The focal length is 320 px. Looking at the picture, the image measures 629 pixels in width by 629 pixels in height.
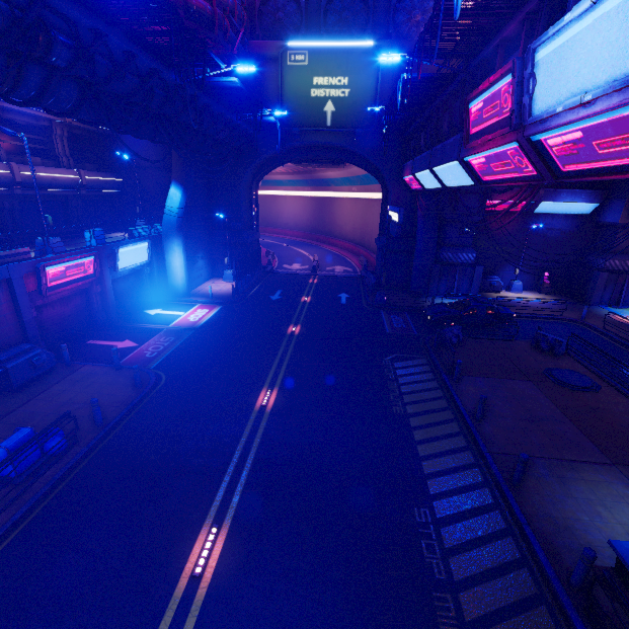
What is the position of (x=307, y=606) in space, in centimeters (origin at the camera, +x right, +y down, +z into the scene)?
(-15, 605, 677)

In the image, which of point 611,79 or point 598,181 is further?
point 598,181

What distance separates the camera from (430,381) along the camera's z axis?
15.2 m

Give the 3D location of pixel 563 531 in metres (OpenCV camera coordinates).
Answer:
(6.30, 5.49, 8.31)

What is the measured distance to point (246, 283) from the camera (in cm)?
2804

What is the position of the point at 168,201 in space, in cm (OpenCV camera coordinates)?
(-1093, -850, 2409)

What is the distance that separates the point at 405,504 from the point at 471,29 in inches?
554

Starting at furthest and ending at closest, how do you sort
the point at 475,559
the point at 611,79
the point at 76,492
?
the point at 76,492 → the point at 475,559 → the point at 611,79

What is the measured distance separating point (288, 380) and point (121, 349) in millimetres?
9365

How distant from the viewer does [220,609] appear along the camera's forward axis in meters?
6.67

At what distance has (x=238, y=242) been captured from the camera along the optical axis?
29.5m

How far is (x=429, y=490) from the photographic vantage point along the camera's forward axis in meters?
9.53

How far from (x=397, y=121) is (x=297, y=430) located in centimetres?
2042

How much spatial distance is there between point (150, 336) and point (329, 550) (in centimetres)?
1533

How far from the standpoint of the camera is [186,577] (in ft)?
23.5

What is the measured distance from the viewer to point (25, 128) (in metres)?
20.2

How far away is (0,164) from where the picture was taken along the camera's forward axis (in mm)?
17842

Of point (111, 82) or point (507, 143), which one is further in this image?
point (111, 82)

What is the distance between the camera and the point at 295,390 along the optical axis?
1411 centimetres

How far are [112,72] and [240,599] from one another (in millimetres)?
15997

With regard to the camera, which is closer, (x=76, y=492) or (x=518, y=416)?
(x=76, y=492)

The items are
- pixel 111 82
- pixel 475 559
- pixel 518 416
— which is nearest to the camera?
pixel 475 559

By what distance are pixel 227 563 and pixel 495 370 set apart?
46.4 ft
